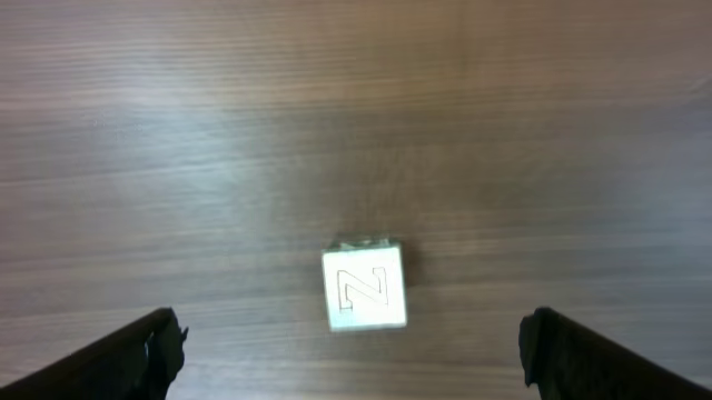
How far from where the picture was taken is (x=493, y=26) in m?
0.168

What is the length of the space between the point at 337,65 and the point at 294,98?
26mm

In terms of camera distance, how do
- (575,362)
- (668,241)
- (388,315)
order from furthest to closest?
(668,241)
(388,315)
(575,362)

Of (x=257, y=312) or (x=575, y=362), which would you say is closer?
(x=575, y=362)

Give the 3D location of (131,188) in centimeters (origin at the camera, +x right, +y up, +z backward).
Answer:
(-11.1, 0.6, -17.6)

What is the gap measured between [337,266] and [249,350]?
0.237ft

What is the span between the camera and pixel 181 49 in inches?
6.88

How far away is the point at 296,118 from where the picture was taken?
0.565 ft

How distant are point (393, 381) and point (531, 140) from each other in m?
0.131

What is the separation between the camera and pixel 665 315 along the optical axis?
0.165 metres

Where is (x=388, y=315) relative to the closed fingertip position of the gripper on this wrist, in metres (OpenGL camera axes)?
(0.013, -0.011, -0.045)

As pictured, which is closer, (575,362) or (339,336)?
(575,362)

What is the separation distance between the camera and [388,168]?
0.170 m

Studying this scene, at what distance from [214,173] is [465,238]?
0.124 m

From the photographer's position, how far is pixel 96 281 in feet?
0.581

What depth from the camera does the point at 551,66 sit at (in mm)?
167

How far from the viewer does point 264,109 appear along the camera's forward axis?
17.3 centimetres

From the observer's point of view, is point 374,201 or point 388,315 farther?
point 374,201

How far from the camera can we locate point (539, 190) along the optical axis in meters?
0.167

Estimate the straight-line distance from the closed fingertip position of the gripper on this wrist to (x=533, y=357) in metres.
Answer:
0.047

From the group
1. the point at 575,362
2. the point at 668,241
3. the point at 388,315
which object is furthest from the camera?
the point at 668,241

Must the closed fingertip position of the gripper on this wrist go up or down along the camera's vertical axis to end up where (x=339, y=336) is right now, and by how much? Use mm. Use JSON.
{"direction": "down", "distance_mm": 31}

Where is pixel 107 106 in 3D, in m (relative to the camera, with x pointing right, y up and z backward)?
(-0.123, 0.047, -0.176)

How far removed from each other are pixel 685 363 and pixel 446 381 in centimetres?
11.0

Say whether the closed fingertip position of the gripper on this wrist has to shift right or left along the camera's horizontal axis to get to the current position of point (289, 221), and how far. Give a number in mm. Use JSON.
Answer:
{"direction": "left", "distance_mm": 31}

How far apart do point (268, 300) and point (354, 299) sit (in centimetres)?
5.3

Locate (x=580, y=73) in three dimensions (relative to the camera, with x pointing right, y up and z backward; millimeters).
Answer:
(104, 59, -166)
